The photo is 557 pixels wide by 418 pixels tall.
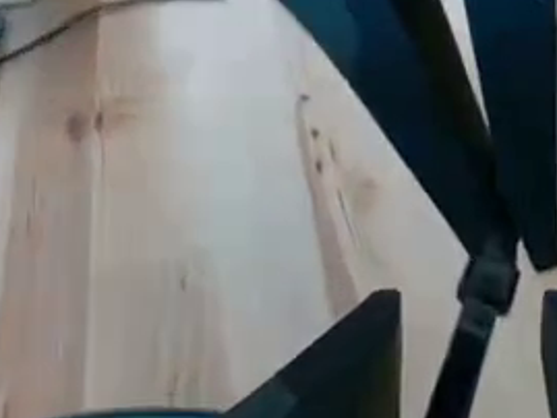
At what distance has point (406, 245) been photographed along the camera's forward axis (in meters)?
0.240

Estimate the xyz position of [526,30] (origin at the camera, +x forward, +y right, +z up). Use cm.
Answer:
(8.2, 3.2, 2.3)

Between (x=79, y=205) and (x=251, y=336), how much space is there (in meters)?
0.096

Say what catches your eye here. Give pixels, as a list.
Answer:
- ziptie (444, 387)

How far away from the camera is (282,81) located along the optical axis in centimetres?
32.1

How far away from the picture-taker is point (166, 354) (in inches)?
8.80

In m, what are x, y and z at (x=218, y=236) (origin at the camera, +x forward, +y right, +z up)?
(0.257, -0.021, -0.010)

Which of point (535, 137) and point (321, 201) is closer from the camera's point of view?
point (535, 137)

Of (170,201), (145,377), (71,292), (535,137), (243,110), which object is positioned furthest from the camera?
(243,110)

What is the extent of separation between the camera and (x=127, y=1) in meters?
0.392

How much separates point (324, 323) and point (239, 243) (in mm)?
49

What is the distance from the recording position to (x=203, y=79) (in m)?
0.330

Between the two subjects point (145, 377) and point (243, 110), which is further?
point (243, 110)

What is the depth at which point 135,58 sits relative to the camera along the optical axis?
1.146ft

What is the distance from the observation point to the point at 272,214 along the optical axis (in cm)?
26.1

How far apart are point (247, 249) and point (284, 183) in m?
0.036

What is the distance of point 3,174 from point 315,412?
0.851 ft

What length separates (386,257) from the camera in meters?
0.237
